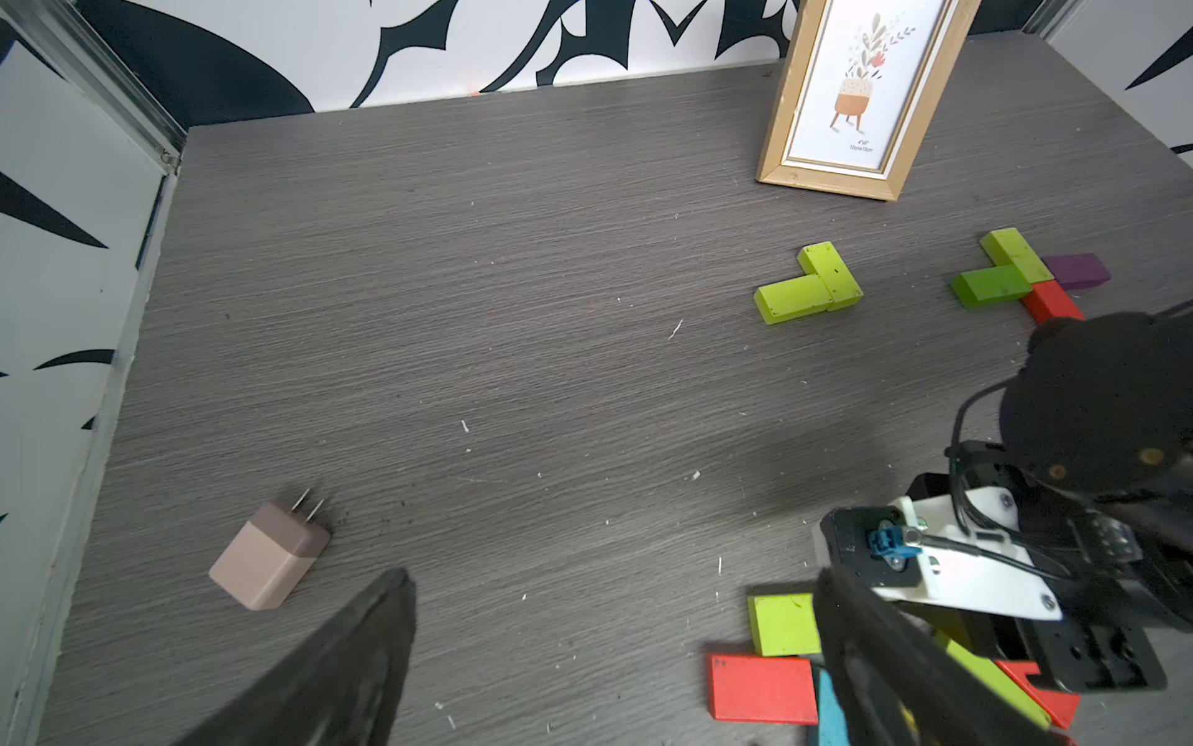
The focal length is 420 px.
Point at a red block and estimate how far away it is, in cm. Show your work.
Location: (760, 690)
Opposite edges: (709, 687), (814, 691)
Size in pixels = sqrt((814 - 709)**2 + (691 - 687)**2) = 105 px
Actual size ~ 5.9 cm
Depth = focal length * actual size / size in pixels = 420 * 5.9 / 105 = 23.6 cm
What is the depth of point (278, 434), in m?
0.305
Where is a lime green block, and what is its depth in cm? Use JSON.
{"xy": [785, 633], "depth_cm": 25.1}
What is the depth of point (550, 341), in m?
0.346
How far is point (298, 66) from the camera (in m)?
0.432
